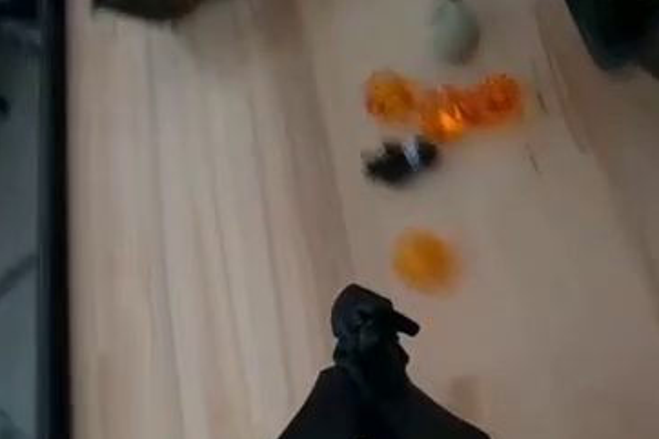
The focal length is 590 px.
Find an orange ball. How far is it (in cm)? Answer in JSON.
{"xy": [423, 255], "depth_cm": 24.2}
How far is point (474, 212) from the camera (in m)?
0.24
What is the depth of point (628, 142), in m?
0.20
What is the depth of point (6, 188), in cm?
297.8
